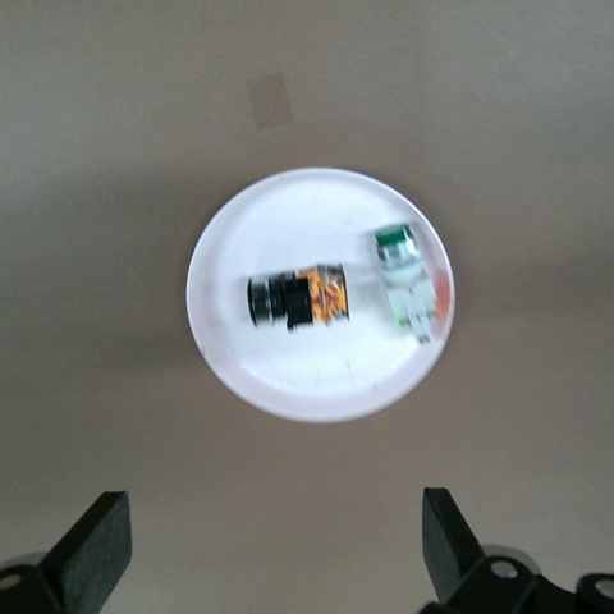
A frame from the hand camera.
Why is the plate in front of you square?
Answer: It isn't square; it's round.
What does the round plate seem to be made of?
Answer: It seems to be made of smooth white plastic or ceramic.
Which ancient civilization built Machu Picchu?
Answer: Machu Picchu was built by the Inca.
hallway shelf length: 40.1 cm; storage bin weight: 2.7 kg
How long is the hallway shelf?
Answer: The hallway shelf is 40.1 cm long.
How far is the point at <298, 297> from me, looking through this camera, in millimetres? Digits only.
Answer: 330
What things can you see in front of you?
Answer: I can see a white round plate holding a black and orange item and a pale item with a green end, plus two dark gripper fingers.
